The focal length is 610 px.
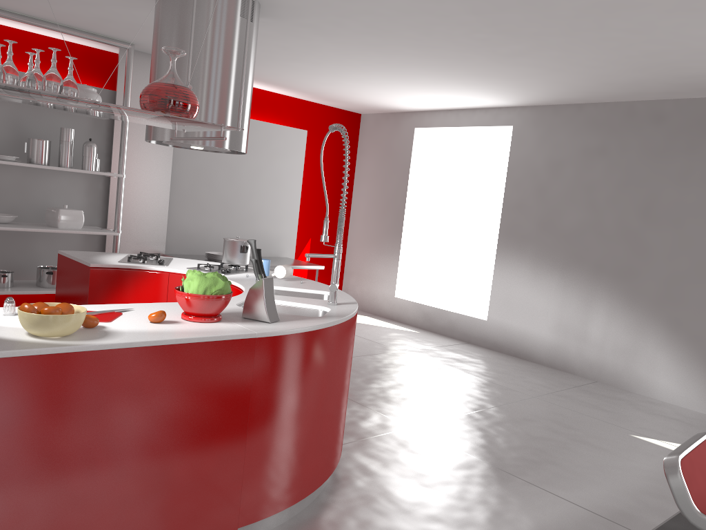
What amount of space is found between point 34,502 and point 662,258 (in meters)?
5.11

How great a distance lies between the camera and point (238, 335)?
89.3 inches

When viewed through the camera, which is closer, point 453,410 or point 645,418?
point 453,410

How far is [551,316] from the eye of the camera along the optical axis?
6108mm

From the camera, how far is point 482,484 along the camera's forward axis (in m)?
3.26

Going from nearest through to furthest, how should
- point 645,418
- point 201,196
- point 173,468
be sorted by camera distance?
point 173,468
point 645,418
point 201,196

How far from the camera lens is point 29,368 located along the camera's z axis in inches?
70.8

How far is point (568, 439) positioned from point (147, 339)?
10.2ft

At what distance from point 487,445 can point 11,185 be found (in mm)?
4437

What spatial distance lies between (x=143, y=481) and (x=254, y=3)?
9.61 feet

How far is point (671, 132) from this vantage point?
208 inches

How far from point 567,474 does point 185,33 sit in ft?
11.2

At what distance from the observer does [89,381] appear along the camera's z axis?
1921mm

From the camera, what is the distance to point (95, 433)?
6.42ft

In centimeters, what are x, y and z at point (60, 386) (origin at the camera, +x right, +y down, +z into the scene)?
(-89, 37, 186)

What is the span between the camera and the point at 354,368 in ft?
17.2

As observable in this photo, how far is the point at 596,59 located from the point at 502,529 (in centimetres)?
324

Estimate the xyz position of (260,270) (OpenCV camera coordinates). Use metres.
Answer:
(-0.39, 0.02, 2.56)

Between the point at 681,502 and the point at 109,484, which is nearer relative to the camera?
the point at 681,502

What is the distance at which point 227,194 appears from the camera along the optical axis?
668 centimetres

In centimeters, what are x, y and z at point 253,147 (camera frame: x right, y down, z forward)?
(-111, -131, 681)

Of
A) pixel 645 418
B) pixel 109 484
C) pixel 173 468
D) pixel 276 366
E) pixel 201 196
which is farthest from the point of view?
pixel 201 196

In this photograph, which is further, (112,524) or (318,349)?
(318,349)
